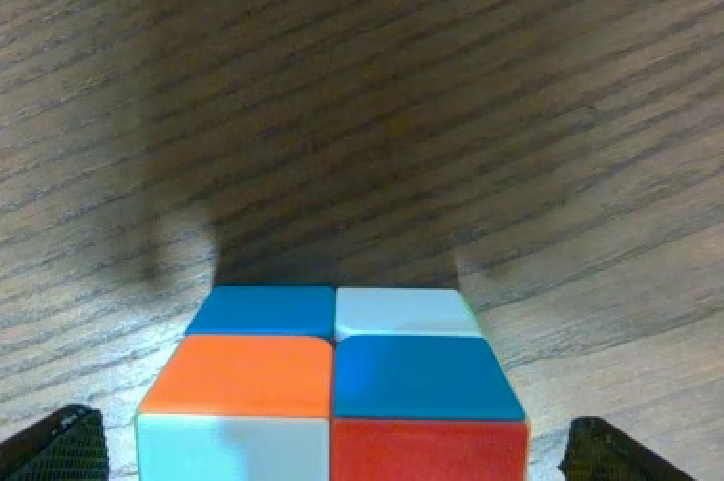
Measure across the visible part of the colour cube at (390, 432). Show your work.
Physical span ≈ 4.7 cm
Endpoints: (136, 431), (528, 434)
Span in the image = √((528 − 136)² + (434 − 431)²) = 392 px
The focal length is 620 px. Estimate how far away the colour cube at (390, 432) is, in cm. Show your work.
Depth = focal length × physical span ÷ span in the image = 620 × 4.7 ÷ 392 = 7.4 cm
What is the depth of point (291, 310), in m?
0.108
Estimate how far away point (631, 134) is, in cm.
11.6
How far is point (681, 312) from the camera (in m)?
0.123
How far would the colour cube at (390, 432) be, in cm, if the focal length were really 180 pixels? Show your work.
Depth = focal length × physical span ÷ span in the image = 180 × 4.7 ÷ 392 = 2.2 cm
